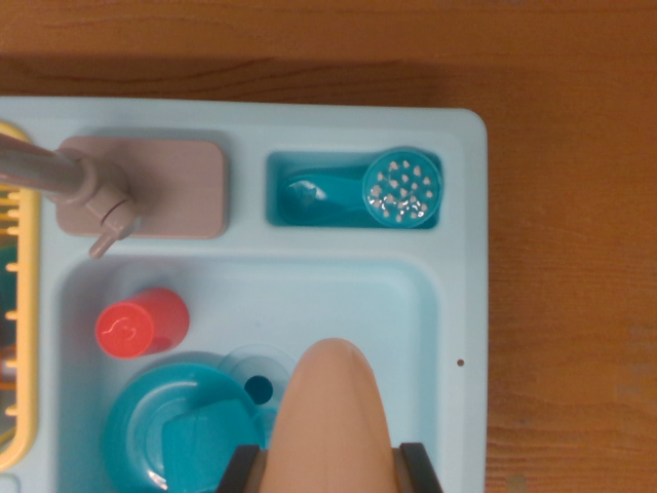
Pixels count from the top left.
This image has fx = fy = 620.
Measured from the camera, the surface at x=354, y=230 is 327 mm away.
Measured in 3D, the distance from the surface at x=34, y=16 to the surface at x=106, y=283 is 200 mm.
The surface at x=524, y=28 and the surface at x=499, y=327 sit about 200 mm from each other.
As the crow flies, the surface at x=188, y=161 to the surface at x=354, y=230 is 91 mm.
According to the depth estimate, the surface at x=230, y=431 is 345 mm from the camera.
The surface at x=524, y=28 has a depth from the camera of 421 mm.
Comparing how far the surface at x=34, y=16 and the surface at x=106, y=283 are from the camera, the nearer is the surface at x=106, y=283.
